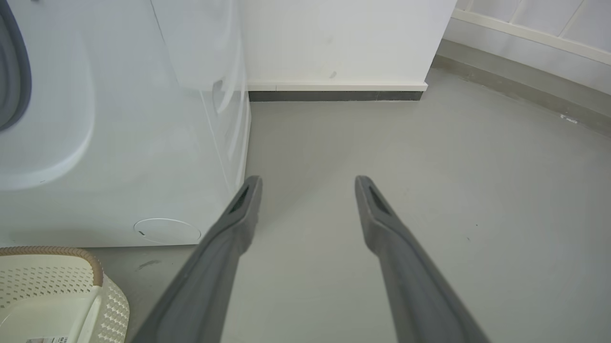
Query: Is distance camera to point (284, 68) smaller than 60 centimetres? Yes or no?
Result: no
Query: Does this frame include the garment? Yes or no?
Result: no
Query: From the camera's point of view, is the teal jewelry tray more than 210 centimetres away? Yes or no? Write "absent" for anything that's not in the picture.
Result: absent
Query: how far away is the dark skirting from the camera in this shot
Reply in plain English. Write "absent" for anything that's not in the picture.
Result: Estimated at 92 centimetres.
